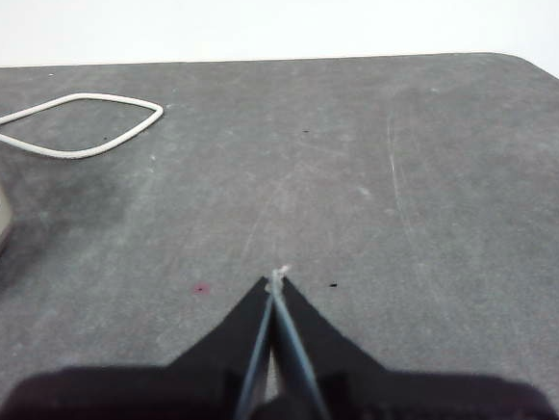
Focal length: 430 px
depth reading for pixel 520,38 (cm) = 70.6
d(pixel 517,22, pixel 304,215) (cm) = 57.7
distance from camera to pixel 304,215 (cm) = 35.7
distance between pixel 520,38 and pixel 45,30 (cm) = 75.3
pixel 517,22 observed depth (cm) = 69.1
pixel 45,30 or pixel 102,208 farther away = pixel 45,30
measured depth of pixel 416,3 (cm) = 66.9
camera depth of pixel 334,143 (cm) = 46.3
